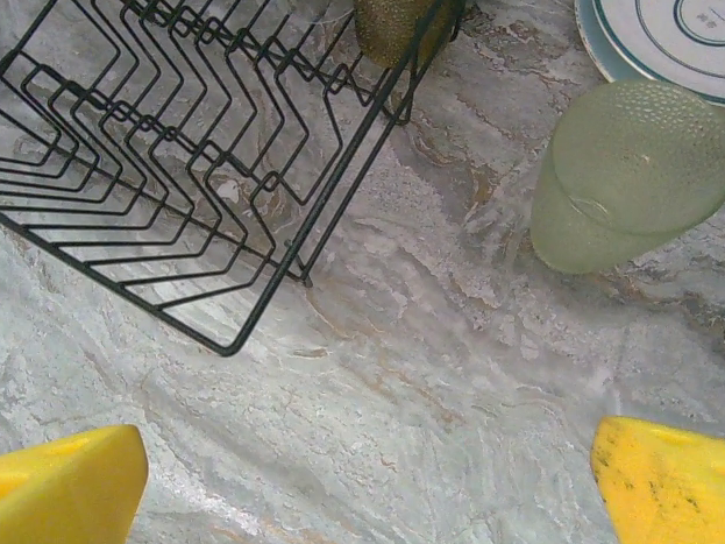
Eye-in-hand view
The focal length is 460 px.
- In terms of distance to the camera, which is greater: pixel x=530, y=390 or pixel x=654, y=473?
- It would be pixel x=530, y=390.
- In terms of distance to the camera, which is greater: pixel x=547, y=255 or pixel x=540, y=113?
- It would be pixel x=540, y=113.
- depth of pixel x=403, y=459
Give it in m.
- Its depth is about 0.296 m.
